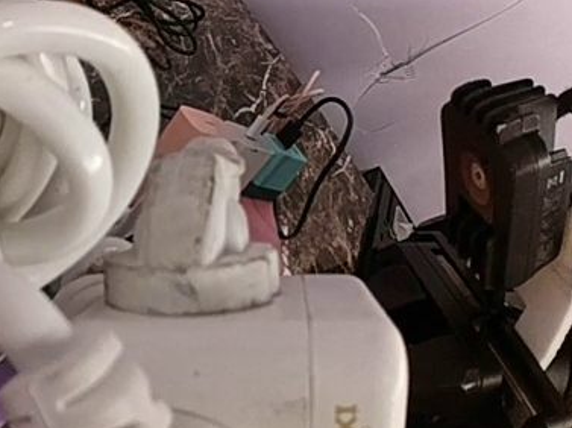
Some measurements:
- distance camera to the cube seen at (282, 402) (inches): 2.8
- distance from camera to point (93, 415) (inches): 2.0
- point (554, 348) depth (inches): 6.0
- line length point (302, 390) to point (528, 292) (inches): 4.5
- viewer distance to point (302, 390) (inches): 2.8
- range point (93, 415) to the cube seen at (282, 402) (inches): 1.1
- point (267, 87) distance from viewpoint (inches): 23.3
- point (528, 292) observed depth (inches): 6.2
